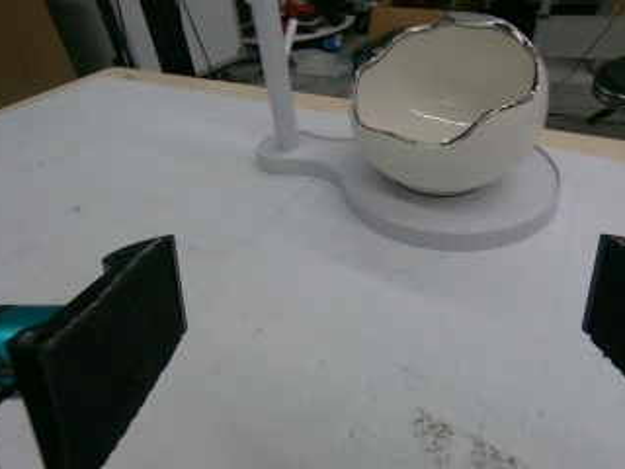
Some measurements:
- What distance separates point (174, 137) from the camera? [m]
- 0.460 m
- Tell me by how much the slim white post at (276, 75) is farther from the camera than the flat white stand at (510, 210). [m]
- 0.060 m
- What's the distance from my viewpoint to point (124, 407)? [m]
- 0.071 m
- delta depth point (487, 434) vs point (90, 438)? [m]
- 0.124 m
